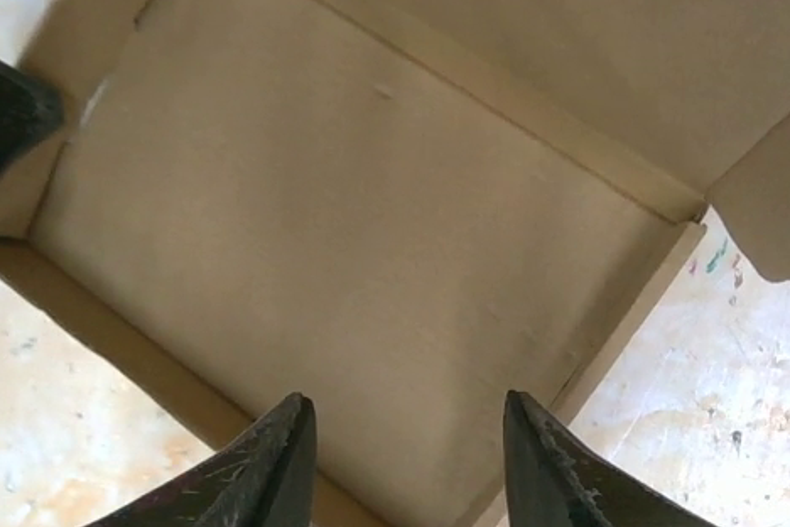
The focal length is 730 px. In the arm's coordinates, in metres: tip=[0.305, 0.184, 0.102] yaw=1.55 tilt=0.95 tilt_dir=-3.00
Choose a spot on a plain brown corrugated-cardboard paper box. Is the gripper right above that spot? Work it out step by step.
Plain brown corrugated-cardboard paper box: at (426, 103)
Going straight down, the gripper lands at: (473, 388)
Error right in the picture ≈ -0.014 m
Error up in the picture ≈ 0.091 m
Picture right, in the arm's axes = (cos(yaw), sin(yaw)) = (cos(1.55), sin(1.55)) = (0.021, 1.000)
Picture up, in the arm's axes = (-sin(yaw), cos(yaw)) = (-1.000, 0.021)
Move = error right × picture right + error up × picture up = -0.014 × (0.021, 1.000) + 0.091 × (-1.000, 0.021) = (-0.091, -0.012) m
Target = tip + move = (0.305, 0.184) + (-0.091, -0.012) = (0.214, 0.172) m
Length of the move = √((-0.091)² + (-0.012)²) = 0.092 m
Lined up (within 0.02 m)? 0.092 ≥ 0.02, so no
